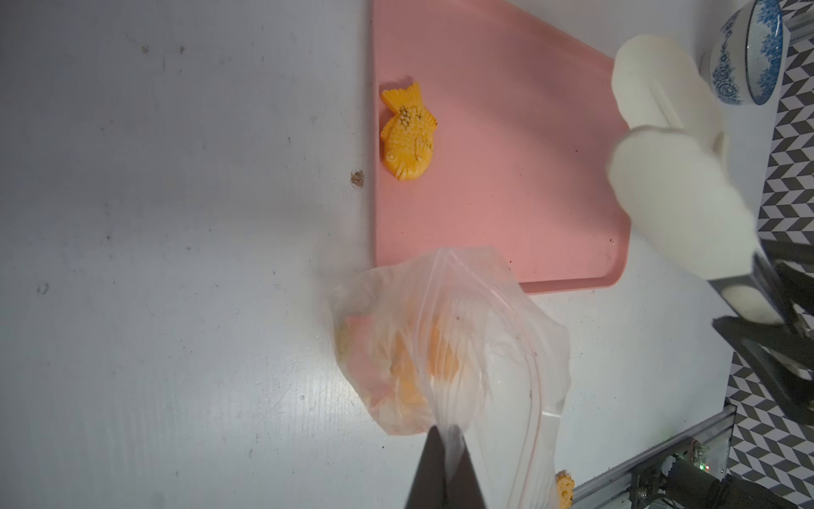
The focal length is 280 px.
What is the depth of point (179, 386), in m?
0.17
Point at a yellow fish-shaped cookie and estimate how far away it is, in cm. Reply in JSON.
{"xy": [408, 130], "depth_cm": 20.4}
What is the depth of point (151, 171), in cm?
15.6
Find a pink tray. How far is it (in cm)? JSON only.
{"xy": [513, 188], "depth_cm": 26.9}
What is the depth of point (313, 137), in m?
0.19
